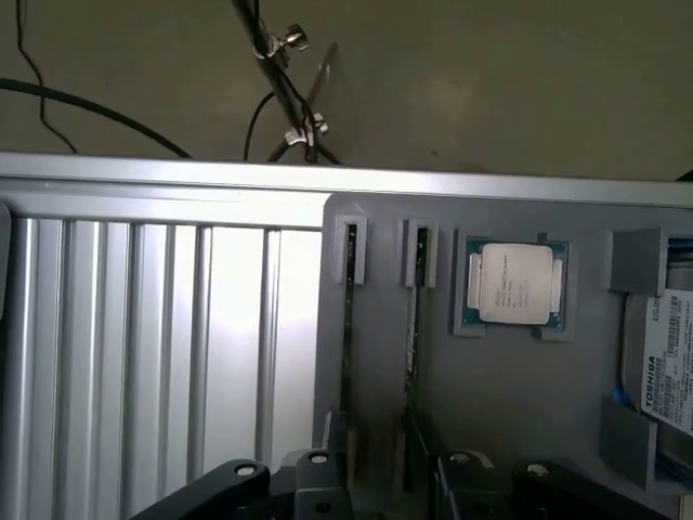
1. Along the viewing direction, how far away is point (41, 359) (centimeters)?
25 cm
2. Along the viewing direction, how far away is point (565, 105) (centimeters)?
110 cm
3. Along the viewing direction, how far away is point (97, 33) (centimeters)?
111 cm
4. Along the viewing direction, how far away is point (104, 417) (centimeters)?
25 cm
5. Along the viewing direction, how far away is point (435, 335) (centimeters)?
24 cm
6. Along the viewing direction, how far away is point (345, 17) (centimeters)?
110 cm
